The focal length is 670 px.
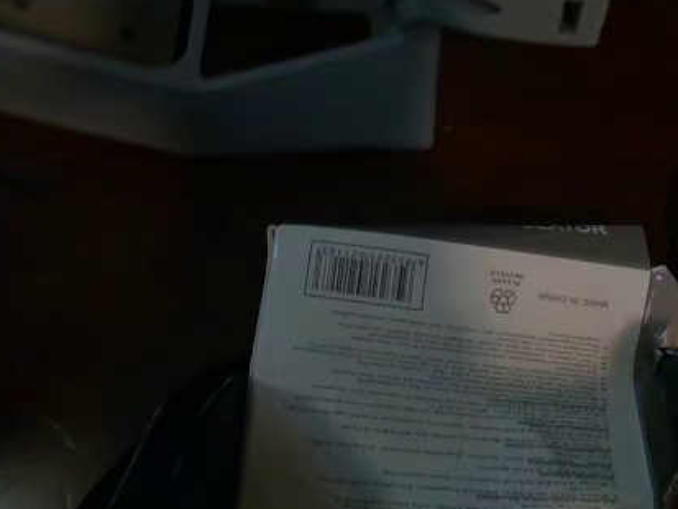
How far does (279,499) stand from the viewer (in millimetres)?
90

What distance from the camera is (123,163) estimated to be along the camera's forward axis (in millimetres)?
139

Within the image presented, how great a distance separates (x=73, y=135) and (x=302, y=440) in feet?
0.28

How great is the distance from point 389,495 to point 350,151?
0.07 meters

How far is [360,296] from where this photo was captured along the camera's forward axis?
0.10 metres

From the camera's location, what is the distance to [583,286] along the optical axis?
101mm

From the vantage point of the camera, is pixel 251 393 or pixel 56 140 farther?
pixel 56 140

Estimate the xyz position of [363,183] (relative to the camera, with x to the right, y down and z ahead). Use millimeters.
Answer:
(5, -15, 138)

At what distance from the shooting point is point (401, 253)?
102 millimetres

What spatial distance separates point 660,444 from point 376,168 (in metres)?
0.07

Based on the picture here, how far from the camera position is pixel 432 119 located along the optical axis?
0.458ft

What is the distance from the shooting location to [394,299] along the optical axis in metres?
0.10

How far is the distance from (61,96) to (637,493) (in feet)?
0.40

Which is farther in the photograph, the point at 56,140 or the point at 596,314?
the point at 56,140

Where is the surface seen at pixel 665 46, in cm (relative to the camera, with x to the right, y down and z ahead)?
(7.9, -5.0, 15.5)

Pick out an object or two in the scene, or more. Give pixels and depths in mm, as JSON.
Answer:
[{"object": "printed card", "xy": [452, 447], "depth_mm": 94}]

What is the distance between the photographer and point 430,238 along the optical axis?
10.4 centimetres
